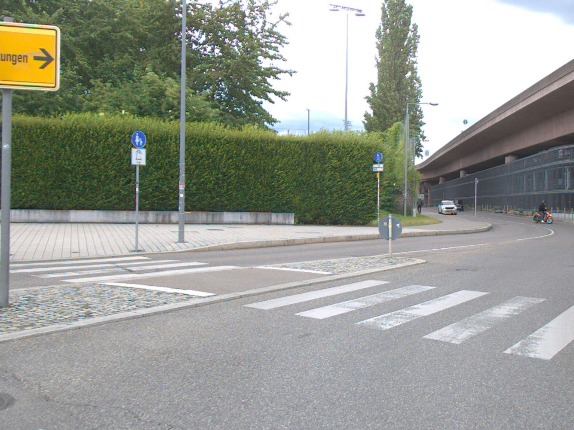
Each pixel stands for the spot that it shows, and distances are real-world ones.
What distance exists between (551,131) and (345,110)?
24.3 m

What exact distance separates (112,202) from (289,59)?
40.2 ft

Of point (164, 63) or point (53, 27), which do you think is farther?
point (164, 63)

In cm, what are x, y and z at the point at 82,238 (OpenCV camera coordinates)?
(-608, 66, 2118)

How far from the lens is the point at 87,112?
30762 millimetres

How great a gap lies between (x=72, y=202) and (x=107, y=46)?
30.1ft

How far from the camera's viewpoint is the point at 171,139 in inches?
1130

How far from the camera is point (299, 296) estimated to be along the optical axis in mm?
10758

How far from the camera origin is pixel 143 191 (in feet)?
93.2

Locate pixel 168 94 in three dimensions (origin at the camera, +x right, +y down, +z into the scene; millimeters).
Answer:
(-5056, -4907, 30055)

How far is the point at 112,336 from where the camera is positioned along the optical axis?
7.77 m

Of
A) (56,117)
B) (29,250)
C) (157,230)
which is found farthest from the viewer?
(56,117)

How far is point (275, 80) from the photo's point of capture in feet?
122

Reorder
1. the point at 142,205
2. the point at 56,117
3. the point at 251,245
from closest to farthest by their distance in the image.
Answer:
the point at 251,245
the point at 142,205
the point at 56,117

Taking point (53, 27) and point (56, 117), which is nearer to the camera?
point (53, 27)

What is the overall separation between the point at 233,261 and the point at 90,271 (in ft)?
11.5

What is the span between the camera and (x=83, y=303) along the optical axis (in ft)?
31.7

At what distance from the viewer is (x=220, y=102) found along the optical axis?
36918mm

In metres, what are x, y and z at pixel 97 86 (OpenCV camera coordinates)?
(-8.31, -5.40, 31.07)

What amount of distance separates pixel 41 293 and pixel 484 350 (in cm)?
673

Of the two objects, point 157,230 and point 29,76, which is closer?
point 29,76

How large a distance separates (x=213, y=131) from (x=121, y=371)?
935 inches

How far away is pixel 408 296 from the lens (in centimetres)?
1079
